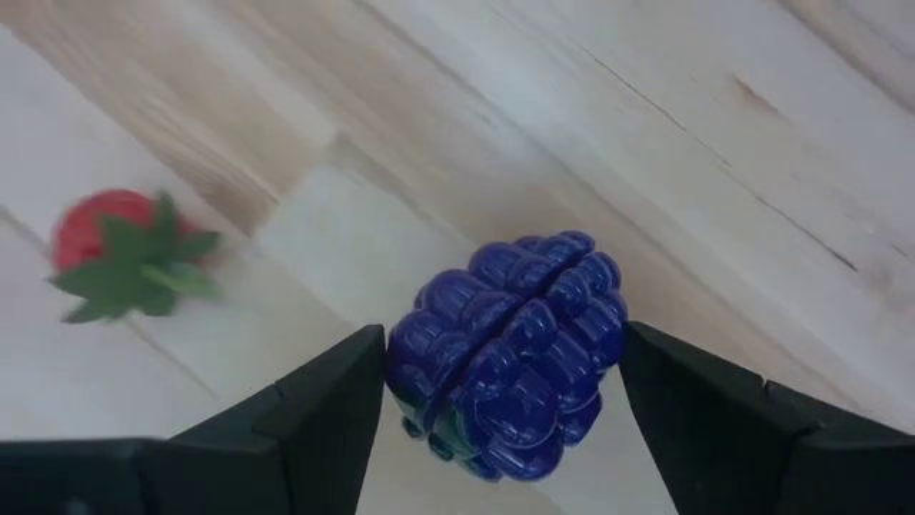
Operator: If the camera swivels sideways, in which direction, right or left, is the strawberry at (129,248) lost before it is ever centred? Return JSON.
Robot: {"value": "right"}
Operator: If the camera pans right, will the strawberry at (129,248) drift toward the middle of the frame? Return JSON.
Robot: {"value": "no"}
